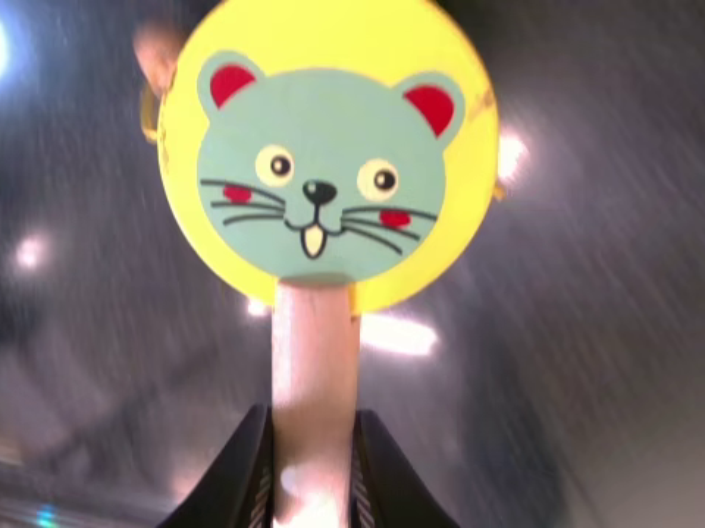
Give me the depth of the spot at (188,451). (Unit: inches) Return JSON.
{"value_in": 9.0}
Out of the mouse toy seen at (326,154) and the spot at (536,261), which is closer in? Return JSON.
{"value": "mouse toy seen at (326,154)"}
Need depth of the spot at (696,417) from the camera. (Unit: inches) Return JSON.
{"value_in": 7.1}
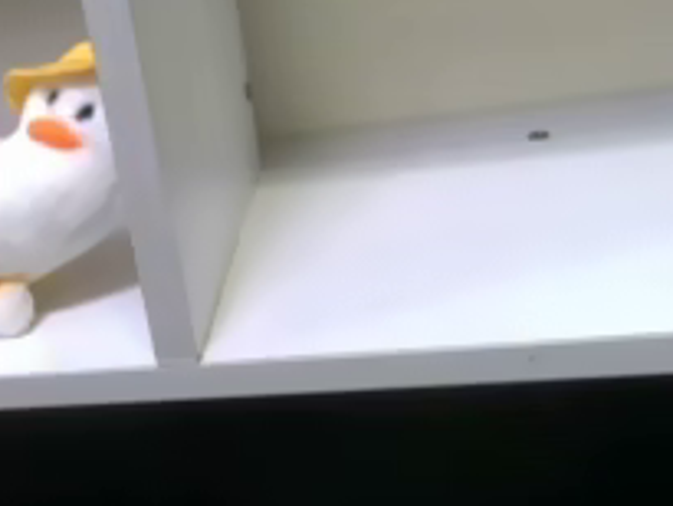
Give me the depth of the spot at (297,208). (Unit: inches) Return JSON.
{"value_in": 16.4}
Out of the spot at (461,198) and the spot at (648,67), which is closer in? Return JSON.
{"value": "spot at (461,198)"}
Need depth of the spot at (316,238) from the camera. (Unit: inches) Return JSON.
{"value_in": 15.5}
